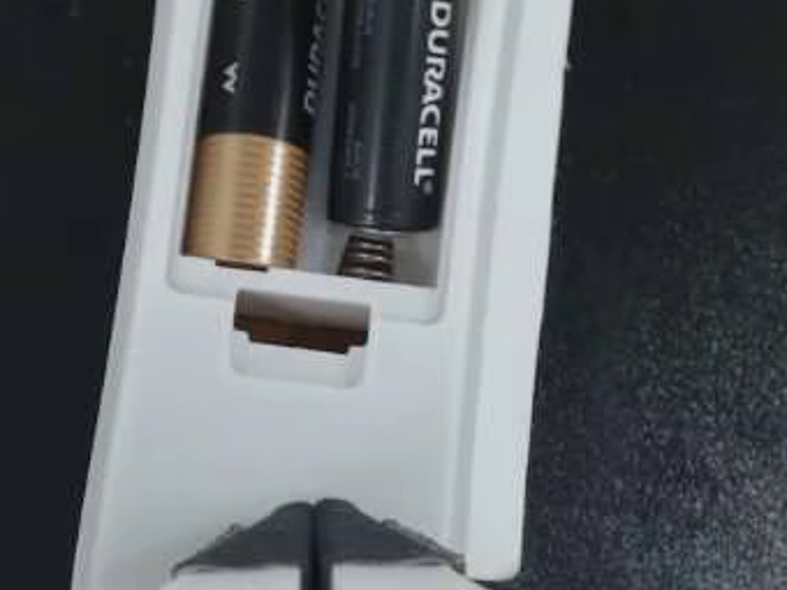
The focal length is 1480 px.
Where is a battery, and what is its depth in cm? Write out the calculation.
Position in the image: (271, 3)
Opposite edges: (202, 85), (317, 98)
Size in pixels = √((317 - 202)² + (98 - 85)²) = 116 px
Physical size ≈ 1.4 cm
Distance = focal length × physical size / size in pixels = 1480 × 1.4 / 116 = 17.9 cm
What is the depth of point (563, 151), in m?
0.207
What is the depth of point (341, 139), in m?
0.182
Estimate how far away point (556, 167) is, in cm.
20.7
